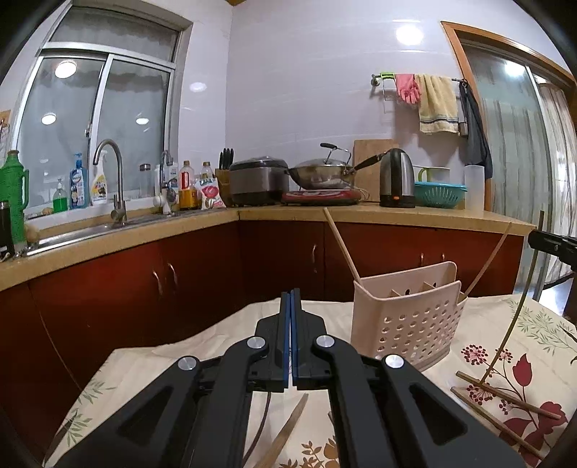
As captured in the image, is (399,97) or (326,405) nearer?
(326,405)

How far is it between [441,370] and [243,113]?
5.713ft

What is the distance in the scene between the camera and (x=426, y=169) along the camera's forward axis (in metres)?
0.831

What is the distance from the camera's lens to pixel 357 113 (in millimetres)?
1081

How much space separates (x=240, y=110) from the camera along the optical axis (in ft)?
4.644

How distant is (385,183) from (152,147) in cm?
137.2

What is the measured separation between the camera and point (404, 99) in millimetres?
826

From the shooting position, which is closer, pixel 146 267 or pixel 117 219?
pixel 146 267

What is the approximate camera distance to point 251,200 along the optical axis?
99.2cm

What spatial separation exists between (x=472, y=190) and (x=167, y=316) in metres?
1.313

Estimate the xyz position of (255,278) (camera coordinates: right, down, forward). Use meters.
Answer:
(-0.145, 0.153, 0.918)

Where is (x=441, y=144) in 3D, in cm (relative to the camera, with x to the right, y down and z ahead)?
(82.5, -53.2, 90.4)

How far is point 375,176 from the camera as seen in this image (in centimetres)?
106.1

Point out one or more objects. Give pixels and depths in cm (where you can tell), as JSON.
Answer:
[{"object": "sink", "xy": [108, 226]}, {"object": "pink perforated utensil holder", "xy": [408, 317], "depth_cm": 21.3}, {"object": "cloth", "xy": [494, 410]}, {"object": "table", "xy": [171, 358]}]

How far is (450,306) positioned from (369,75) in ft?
4.390

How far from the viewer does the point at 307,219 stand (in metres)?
0.745

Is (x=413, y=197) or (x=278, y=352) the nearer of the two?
(x=278, y=352)

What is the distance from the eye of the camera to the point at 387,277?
0.265 meters
